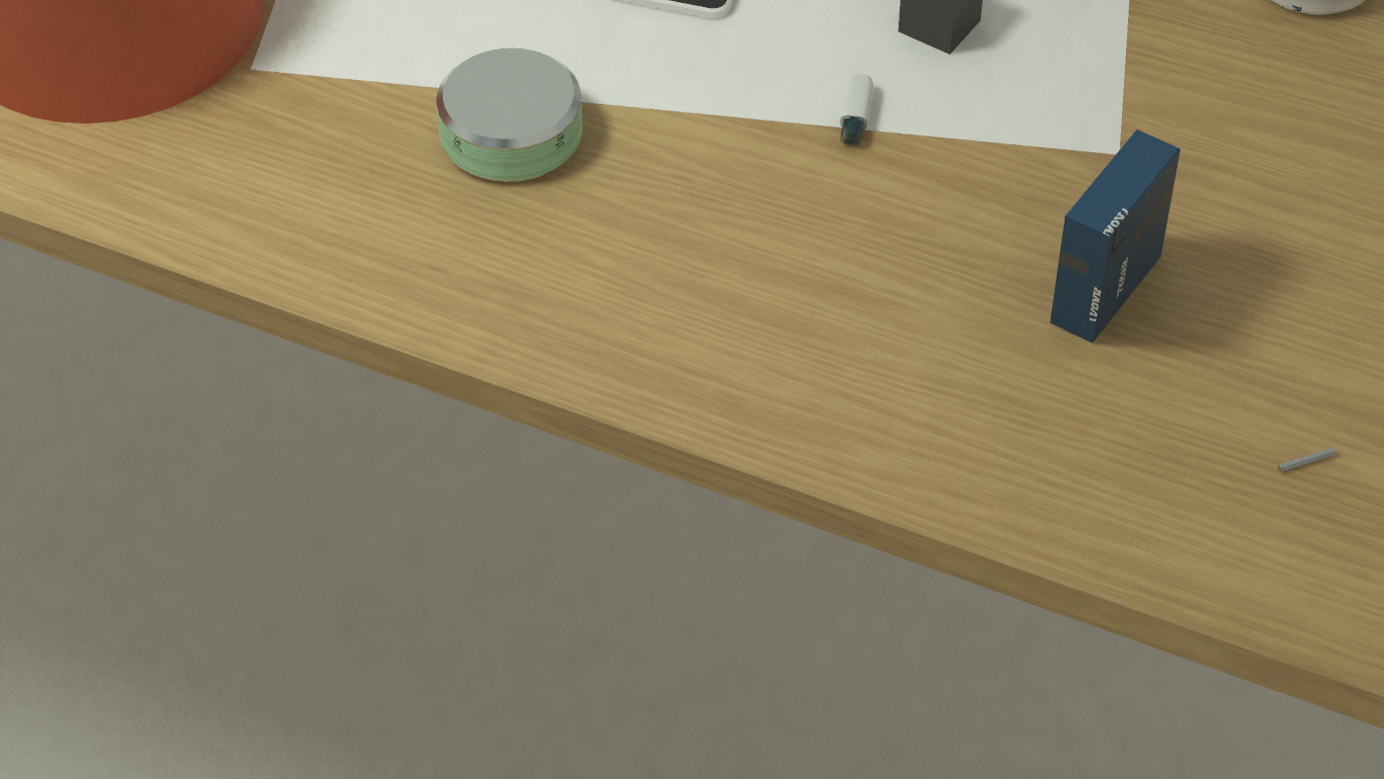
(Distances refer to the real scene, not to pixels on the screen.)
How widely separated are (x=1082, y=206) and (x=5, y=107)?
2.141ft

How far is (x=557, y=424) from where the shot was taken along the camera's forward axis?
1.53 metres

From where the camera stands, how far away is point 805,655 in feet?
7.41

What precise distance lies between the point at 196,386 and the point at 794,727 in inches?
24.90

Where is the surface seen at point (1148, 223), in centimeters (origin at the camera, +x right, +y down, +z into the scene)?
(25.2, -9.1, 152.8)

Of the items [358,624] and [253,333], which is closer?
[358,624]

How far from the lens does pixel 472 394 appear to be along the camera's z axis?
1543 millimetres

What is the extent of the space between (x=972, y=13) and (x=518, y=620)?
2.587 ft

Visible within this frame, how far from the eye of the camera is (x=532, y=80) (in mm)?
1629

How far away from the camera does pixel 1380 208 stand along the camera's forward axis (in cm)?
160.8

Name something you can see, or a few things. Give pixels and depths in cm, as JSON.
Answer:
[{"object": "can", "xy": [509, 115], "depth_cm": 161.0}, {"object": "plug", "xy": [856, 109], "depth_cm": 164.4}]

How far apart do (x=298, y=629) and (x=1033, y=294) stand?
91.6 centimetres

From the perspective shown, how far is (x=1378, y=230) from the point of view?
1596 mm

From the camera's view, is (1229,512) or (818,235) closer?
(1229,512)

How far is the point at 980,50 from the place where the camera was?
1.70 metres

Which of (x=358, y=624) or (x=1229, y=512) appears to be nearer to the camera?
(x=1229, y=512)

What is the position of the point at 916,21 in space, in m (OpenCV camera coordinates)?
(0.137, -0.225, 1.691)

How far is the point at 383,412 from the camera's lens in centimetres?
242.7
